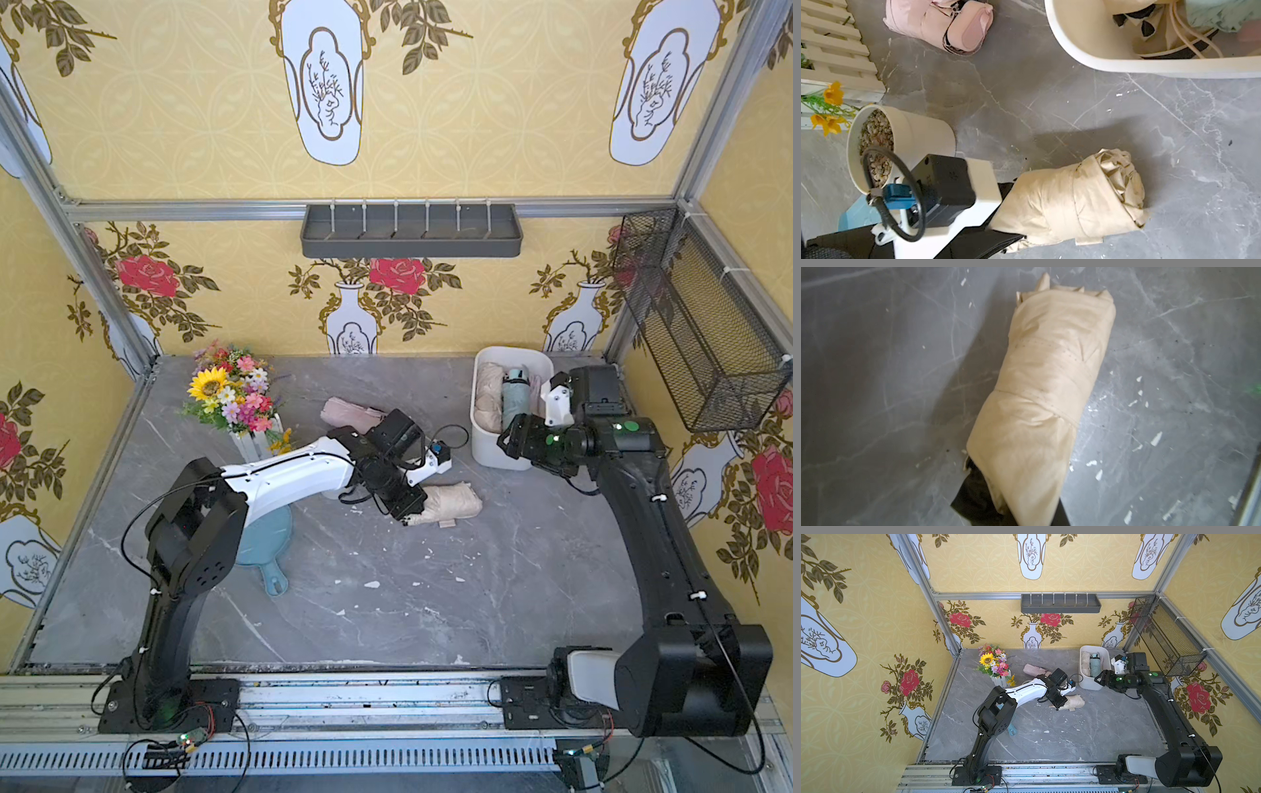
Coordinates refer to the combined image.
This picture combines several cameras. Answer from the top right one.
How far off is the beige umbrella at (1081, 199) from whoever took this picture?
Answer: The camera is separated from the beige umbrella at (1081, 199) by 272 millimeters.
